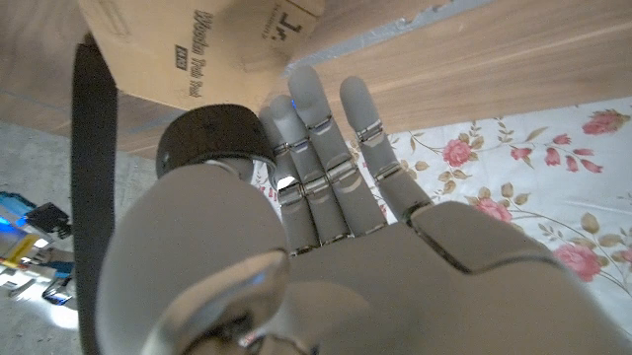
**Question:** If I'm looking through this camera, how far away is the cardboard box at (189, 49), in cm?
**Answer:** 18.3 cm.

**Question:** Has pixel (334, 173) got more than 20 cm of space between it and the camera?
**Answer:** No.

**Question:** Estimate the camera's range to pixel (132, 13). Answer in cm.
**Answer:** 15.6 cm.

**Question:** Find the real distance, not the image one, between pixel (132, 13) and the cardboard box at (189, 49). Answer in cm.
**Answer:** 3.8 cm.

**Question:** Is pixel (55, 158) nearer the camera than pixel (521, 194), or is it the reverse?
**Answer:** Pixel (521, 194).

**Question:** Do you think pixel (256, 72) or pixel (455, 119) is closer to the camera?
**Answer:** Pixel (256, 72).

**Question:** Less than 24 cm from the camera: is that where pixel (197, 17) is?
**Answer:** Yes.

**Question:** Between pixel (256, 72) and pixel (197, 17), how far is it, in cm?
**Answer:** 6.0 cm.

